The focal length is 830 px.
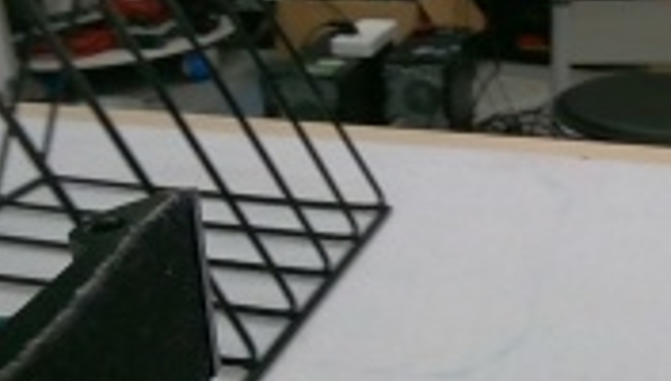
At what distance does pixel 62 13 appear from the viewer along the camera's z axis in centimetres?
296.6

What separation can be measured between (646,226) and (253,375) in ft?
0.61

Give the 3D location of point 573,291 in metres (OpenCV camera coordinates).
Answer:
(0.092, 0.039, 0.311)

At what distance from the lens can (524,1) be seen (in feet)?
9.24

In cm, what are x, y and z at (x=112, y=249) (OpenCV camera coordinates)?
(-2.0, 0.6, 8.2)

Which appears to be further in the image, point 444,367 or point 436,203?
point 436,203

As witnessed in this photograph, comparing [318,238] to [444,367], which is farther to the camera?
[318,238]

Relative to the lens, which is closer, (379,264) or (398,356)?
(398,356)

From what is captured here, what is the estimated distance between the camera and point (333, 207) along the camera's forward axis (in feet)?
1.30

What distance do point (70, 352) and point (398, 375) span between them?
0.695ft

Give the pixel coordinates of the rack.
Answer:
[32, 66]

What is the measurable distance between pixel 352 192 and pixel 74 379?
13.51 inches

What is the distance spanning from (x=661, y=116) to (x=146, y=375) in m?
1.15

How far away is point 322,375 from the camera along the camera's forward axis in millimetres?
280

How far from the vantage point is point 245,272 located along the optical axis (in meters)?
0.35

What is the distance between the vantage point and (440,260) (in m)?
0.34

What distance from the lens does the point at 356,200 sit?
40.5 centimetres

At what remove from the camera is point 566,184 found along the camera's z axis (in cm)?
39.9
